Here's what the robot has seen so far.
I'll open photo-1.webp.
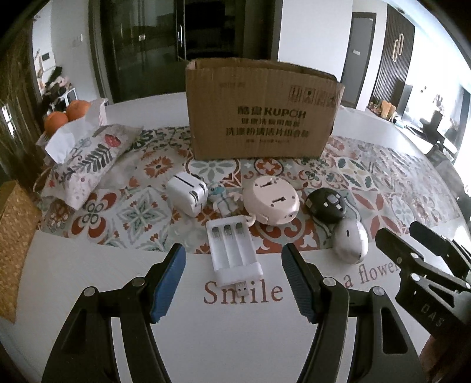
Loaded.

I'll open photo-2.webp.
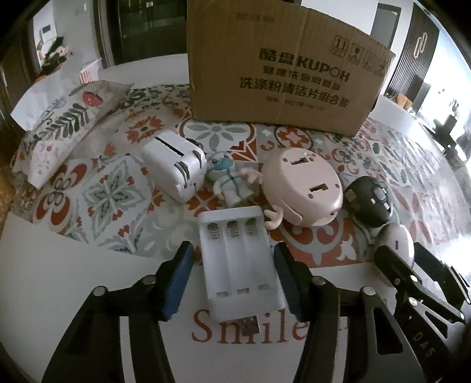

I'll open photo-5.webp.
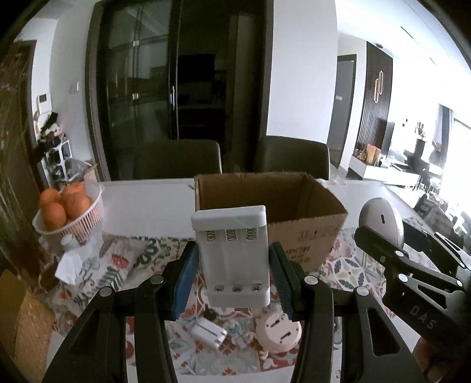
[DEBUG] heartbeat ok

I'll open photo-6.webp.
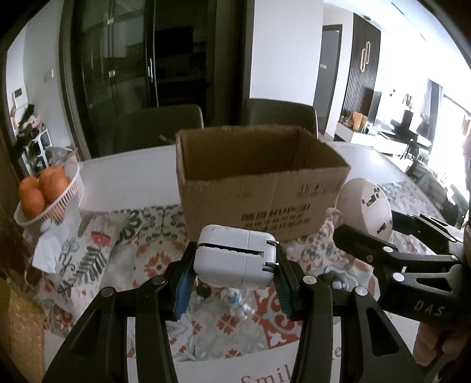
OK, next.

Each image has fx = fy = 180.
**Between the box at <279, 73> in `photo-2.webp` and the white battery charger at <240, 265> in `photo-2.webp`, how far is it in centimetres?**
17.3cm

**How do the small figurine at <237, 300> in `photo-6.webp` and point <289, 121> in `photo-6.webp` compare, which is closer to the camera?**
The small figurine at <237, 300> in `photo-6.webp`

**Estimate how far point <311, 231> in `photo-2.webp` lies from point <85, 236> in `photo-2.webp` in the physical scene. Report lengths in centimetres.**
19.7cm

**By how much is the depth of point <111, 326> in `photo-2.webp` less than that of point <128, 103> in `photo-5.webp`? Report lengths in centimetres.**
115.1cm

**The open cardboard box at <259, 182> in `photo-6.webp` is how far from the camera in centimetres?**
18.7cm

